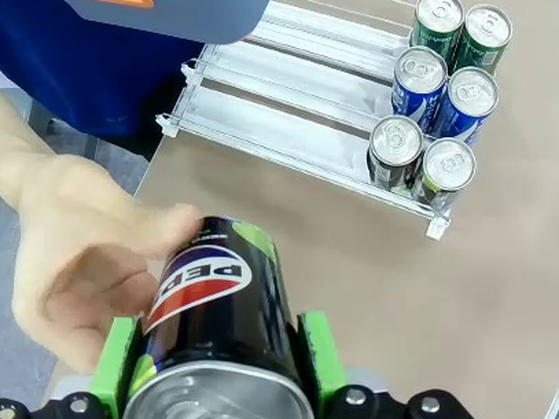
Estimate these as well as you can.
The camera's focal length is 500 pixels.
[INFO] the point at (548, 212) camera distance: 549 millimeters
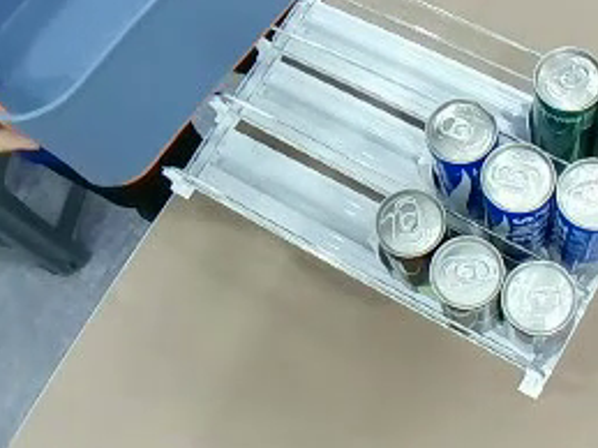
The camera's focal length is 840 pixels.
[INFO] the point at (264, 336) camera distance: 714 millimeters
